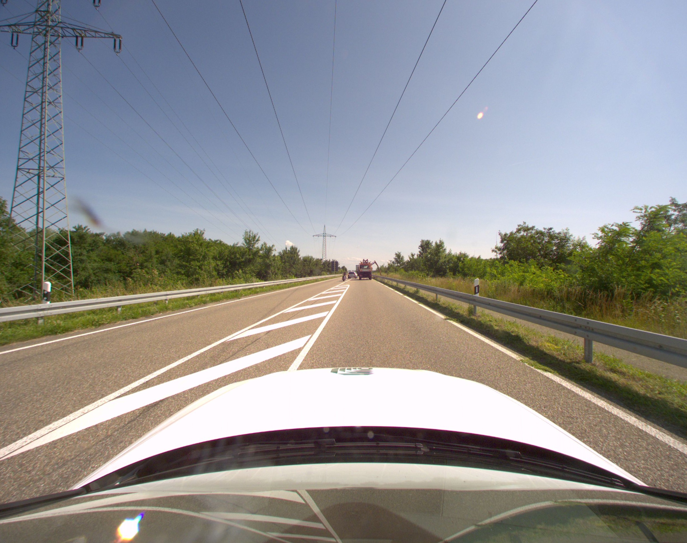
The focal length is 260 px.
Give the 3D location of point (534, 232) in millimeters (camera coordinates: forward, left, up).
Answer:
(23535, -17021, 3421)

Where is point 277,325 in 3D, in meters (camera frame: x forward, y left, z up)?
(7.31, 2.03, -1.57)

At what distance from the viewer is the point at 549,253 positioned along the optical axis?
74.8 feet

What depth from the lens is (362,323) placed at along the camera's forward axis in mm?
7619

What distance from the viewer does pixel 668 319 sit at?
6.06 metres

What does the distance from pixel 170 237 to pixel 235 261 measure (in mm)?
57946

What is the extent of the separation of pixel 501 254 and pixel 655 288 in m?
21.2

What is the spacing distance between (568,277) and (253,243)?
27.4 metres

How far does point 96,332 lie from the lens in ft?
21.6

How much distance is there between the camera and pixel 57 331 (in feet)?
21.2

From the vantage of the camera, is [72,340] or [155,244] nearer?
[72,340]

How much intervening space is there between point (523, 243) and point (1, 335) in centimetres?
2773

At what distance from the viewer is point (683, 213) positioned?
1413 cm

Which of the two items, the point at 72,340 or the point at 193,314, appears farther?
the point at 193,314

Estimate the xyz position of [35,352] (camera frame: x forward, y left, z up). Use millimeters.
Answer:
(5023, 6108, -1586)

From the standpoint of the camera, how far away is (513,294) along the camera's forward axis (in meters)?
11.4

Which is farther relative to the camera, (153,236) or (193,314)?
(153,236)

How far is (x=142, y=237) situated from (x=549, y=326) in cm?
8024

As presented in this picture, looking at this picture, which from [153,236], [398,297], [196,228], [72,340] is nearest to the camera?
[72,340]

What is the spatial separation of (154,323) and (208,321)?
1594 millimetres

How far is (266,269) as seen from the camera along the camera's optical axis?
35.5 meters

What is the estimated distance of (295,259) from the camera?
2162 inches

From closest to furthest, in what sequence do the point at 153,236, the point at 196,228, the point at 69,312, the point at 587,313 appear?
the point at 69,312
the point at 587,313
the point at 196,228
the point at 153,236
